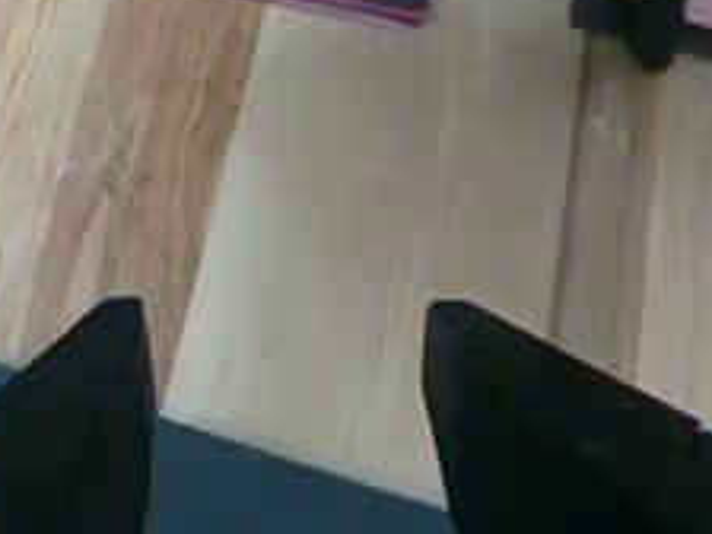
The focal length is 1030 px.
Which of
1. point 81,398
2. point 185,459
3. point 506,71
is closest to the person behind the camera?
point 81,398

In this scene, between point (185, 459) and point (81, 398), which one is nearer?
point (81, 398)

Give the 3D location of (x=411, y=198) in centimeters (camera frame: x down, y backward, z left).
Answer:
(-1.4, -21.5, -1.1)

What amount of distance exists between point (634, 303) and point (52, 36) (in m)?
0.132

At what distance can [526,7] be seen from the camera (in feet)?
0.769

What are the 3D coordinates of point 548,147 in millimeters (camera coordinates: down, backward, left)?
(-26, -225, -40)

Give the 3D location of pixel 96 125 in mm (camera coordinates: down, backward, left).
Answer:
(-29, -207, 54)

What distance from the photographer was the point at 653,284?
0.721 feet

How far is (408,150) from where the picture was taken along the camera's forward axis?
0.715 feet

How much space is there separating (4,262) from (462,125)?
99 mm

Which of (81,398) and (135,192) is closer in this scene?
(81,398)

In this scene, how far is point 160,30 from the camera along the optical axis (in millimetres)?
216

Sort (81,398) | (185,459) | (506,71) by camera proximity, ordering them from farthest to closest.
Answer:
1. (506,71)
2. (185,459)
3. (81,398)

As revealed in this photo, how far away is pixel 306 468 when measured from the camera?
195 millimetres

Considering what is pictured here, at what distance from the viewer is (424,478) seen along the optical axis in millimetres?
199

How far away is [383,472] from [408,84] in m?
0.081

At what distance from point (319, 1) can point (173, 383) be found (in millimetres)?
90

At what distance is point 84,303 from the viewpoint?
196 mm

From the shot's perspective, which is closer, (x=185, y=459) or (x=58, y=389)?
(x=58, y=389)

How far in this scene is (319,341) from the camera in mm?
203

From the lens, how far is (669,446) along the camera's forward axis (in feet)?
0.253

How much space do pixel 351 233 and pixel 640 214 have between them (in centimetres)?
6.1

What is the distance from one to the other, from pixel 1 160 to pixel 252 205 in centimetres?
5.2
